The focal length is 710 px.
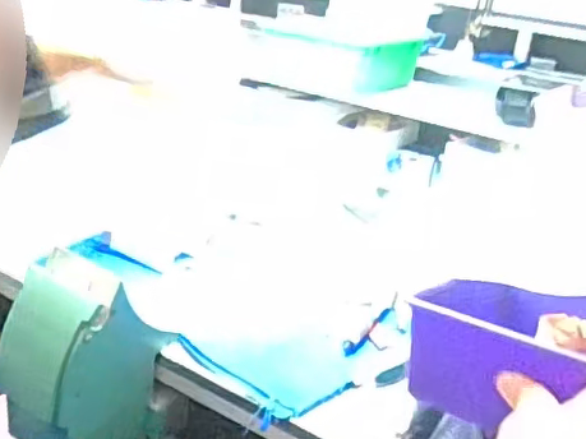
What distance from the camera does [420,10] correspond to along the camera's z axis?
2.351 m

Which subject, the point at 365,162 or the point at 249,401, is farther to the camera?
the point at 365,162

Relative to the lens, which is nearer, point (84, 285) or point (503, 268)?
point (84, 285)

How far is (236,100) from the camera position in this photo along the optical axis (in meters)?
0.958

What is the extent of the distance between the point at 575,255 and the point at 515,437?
1.188 ft

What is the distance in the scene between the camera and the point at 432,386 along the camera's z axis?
0.417 m

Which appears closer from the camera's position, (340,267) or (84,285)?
(84,285)

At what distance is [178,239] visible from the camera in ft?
2.296

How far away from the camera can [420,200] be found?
33.39 inches

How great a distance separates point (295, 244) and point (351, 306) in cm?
11.6

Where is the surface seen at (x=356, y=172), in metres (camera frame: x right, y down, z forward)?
(0.082, -0.060, 0.914)

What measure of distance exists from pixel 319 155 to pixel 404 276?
32.0 cm

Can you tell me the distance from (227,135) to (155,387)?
0.460 m

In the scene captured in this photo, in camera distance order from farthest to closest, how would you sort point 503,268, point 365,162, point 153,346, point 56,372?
point 365,162 → point 503,268 → point 153,346 → point 56,372

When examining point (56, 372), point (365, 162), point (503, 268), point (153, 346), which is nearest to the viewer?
point (56, 372)

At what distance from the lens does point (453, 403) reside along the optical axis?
0.409 meters

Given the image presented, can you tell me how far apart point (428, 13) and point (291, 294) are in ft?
6.313

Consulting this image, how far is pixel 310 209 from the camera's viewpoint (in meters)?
0.790

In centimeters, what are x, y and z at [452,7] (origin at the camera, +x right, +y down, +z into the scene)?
(51.8, -69.0, 233.5)

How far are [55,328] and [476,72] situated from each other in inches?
79.93

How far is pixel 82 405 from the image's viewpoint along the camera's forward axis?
0.478m

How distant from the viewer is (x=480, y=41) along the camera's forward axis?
7.477 ft

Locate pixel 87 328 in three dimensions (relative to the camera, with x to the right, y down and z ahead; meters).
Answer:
(-0.135, 0.072, 0.463)
